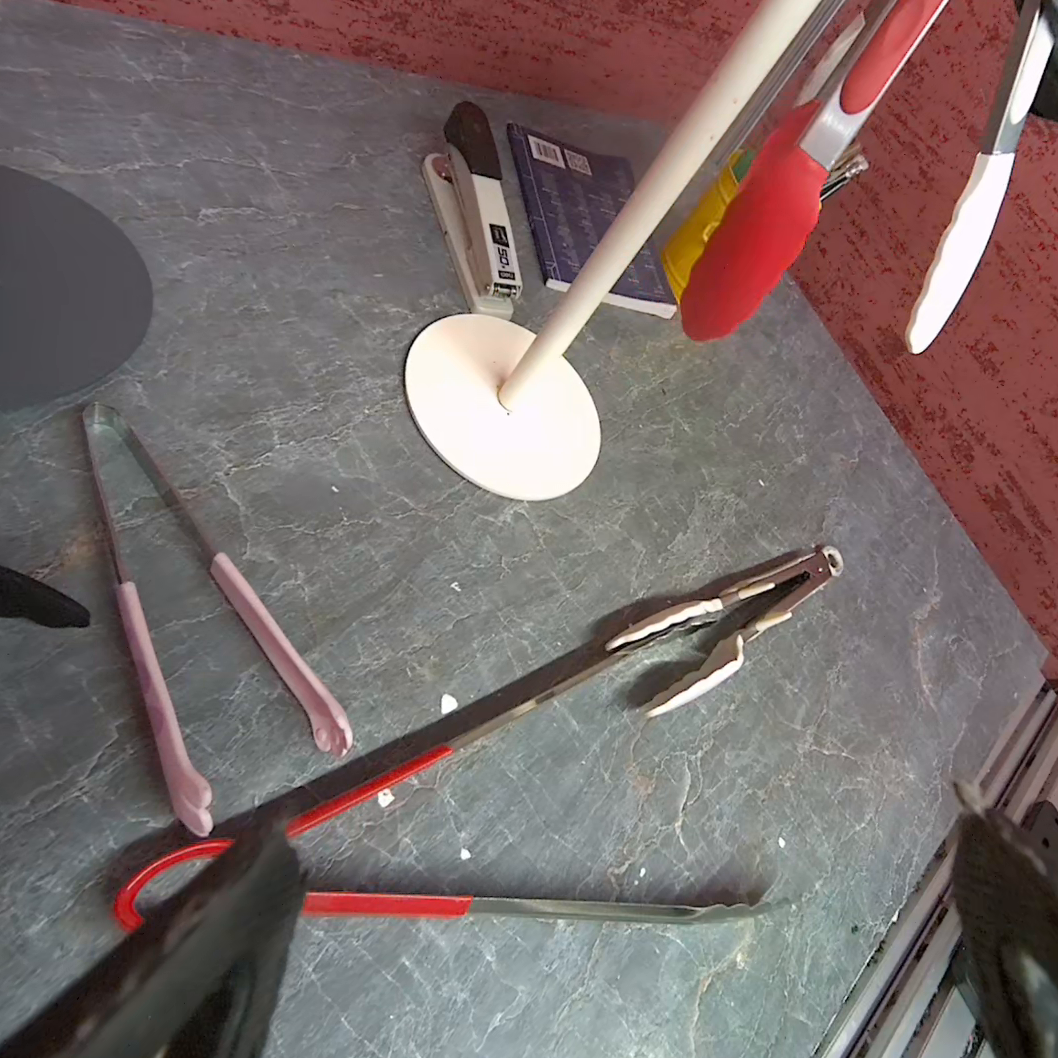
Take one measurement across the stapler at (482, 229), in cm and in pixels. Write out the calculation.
True span: about 14.3 cm
Opposite edges: (447, 123), (511, 315)
Span in the image = sqrt((511 - 447)^2 + (315 - 123)^2) = 202 px
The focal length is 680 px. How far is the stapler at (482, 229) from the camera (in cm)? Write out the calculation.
Depth = focal length * true span / span in the image = 680 * 14.3 / 202 = 48.1 cm
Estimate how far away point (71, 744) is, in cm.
25.1
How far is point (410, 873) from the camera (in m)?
0.290
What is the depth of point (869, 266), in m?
0.797
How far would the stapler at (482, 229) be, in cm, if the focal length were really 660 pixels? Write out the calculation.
Depth = focal length * true span / span in the image = 660 * 14.3 / 202 = 46.7 cm
